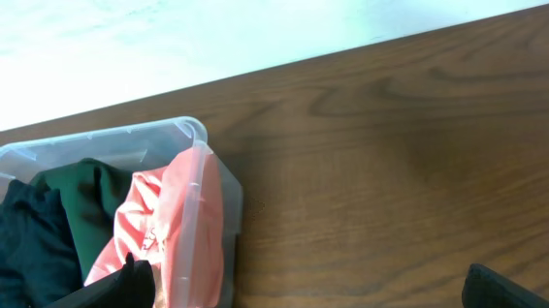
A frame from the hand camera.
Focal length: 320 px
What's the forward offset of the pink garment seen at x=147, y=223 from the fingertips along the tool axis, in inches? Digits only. 7.4
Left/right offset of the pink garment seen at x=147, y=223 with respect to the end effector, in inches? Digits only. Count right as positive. -6.3
